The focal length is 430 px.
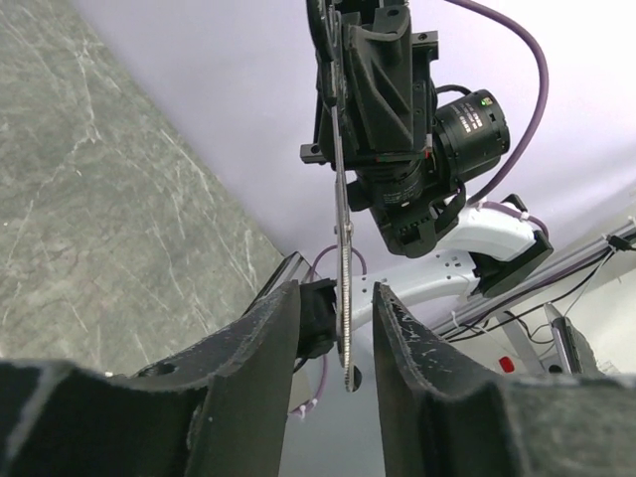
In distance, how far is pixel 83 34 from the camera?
2.405ft

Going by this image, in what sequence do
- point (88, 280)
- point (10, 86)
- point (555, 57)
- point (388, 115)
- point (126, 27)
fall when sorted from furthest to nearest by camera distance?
1. point (126, 27)
2. point (555, 57)
3. point (10, 86)
4. point (88, 280)
5. point (388, 115)

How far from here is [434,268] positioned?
55.5 cm

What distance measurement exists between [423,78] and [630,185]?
62.3 cm

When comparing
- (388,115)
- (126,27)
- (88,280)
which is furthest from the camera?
(126,27)

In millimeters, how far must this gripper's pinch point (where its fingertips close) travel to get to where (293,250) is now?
739

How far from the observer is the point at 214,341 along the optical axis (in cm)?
9.1

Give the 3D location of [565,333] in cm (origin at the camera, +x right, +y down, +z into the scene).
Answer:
(38.0, 14.6, 62.5)

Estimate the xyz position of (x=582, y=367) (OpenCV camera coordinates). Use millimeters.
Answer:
(402, 195, 615)

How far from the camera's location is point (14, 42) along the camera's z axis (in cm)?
60.1

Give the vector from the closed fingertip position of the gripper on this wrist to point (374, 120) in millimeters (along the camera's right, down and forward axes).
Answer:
(23, -79, 71)

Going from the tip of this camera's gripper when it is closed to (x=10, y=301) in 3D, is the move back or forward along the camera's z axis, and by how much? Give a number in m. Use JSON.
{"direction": "forward", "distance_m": 0.259}

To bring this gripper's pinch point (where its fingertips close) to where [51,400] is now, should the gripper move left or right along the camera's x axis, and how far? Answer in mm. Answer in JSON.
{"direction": "left", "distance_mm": 27}

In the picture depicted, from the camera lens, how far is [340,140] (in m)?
0.23

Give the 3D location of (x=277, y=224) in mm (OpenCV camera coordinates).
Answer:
(-78, -29, 868)

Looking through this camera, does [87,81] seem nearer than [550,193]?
Yes

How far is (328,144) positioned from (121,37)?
0.73m

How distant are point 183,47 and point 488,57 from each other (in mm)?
523

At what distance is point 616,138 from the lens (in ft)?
2.18

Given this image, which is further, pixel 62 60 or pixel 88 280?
pixel 62 60

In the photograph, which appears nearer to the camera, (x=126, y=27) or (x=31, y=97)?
(x=31, y=97)

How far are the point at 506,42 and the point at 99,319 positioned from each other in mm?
680

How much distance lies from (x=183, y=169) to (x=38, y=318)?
37.4cm

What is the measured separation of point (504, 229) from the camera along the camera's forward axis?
1.560 ft

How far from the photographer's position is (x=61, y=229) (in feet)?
1.61

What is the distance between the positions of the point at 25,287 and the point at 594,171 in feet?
2.66

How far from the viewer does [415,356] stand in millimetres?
82
